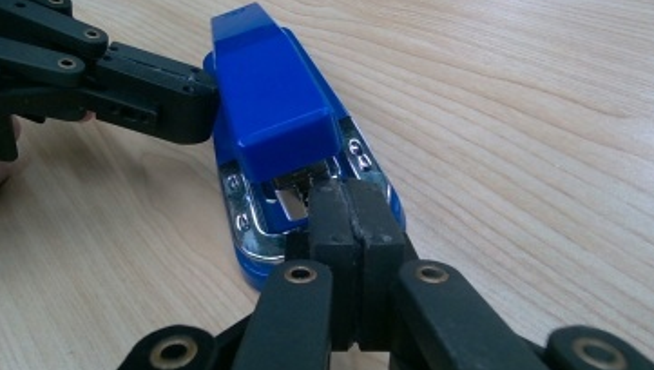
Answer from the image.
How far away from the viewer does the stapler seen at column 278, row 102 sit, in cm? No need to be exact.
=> 9
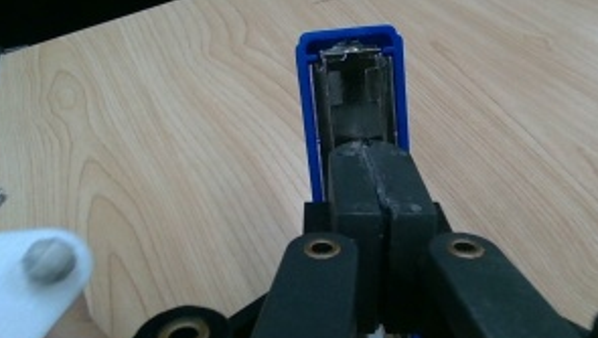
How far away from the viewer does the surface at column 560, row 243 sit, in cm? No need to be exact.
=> 18
